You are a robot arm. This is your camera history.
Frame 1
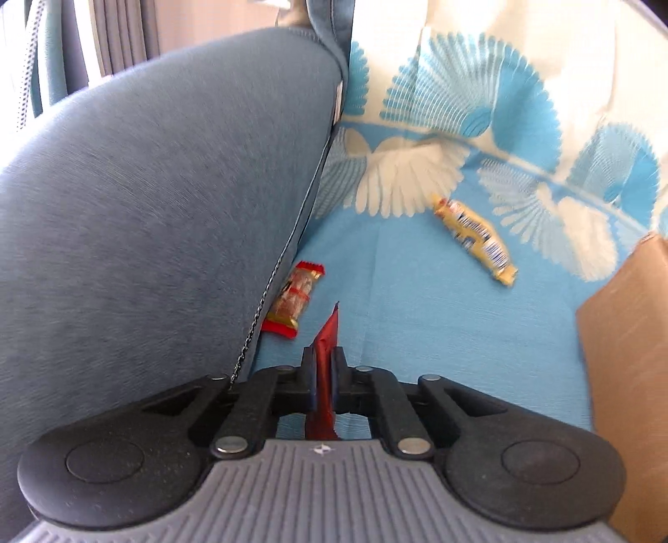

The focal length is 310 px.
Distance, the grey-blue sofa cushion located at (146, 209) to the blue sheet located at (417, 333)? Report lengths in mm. 202 millimetres.
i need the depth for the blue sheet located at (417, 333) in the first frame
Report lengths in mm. 230 millimetres.
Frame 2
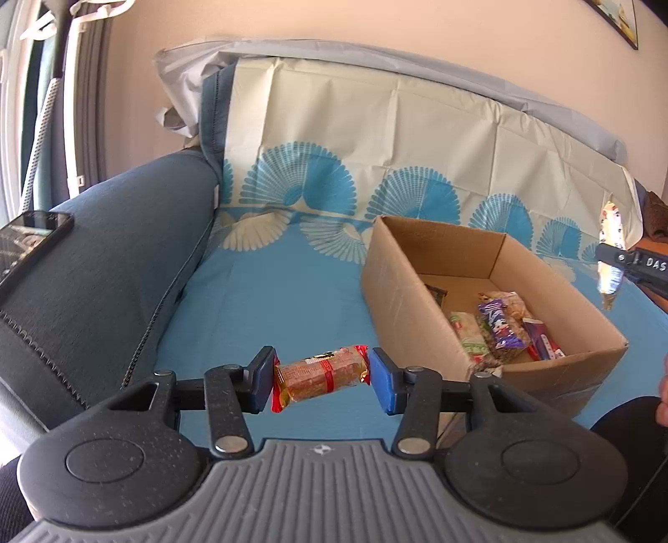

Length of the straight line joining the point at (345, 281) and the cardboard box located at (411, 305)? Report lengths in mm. 236 millimetres.
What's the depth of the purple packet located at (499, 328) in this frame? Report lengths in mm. 343 millimetres.
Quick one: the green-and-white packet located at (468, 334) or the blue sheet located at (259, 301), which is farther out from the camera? The blue sheet.
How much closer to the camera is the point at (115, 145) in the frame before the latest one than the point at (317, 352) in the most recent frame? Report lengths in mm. 290 millimetres.
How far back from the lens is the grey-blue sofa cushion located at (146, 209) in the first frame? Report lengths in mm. 95 millimetres.
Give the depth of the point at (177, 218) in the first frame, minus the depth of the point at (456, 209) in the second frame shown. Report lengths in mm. -650 millimetres.
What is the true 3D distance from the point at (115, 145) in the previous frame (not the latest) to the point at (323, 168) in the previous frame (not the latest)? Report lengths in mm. 282 millimetres.
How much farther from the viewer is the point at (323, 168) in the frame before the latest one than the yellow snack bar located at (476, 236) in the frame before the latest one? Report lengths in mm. 83 millimetres.
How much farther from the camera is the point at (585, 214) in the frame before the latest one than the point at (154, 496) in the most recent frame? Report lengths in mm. 298 millimetres.
